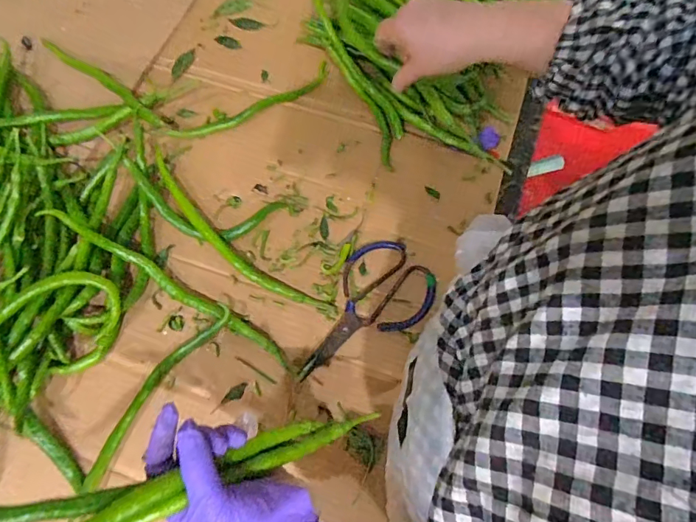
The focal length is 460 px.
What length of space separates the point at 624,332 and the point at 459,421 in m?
0.136

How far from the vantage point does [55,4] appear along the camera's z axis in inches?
25.71

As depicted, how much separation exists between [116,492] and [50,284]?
0.258 metres

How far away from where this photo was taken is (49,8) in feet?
2.128

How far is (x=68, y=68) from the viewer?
600 millimetres

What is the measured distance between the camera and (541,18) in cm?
40.8

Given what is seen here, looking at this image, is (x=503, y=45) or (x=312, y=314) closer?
(x=503, y=45)

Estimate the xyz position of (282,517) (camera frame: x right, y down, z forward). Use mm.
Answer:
(-43, 164, 288)

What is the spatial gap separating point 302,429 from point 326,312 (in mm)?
180

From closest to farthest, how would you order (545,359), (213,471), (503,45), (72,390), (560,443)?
(560,443), (545,359), (213,471), (503,45), (72,390)

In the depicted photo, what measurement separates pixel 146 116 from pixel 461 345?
0.454 meters

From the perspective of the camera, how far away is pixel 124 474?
0.443 meters

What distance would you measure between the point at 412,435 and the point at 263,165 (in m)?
0.383

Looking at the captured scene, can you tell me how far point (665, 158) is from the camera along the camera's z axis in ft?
0.688

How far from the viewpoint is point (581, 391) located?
200 millimetres

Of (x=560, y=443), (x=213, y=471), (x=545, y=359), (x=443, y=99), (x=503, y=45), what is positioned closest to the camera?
(x=560, y=443)

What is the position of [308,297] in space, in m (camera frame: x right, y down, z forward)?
(-0.046, 0.041, 0.511)

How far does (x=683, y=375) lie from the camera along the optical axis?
7.12 inches

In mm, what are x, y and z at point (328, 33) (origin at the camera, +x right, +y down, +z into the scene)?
(-27, -299, 599)

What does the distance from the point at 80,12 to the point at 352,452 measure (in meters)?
0.720

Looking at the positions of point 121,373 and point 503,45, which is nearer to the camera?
point 503,45

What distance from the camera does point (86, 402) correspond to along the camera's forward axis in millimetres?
467

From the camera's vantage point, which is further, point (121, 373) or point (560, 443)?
point (121, 373)
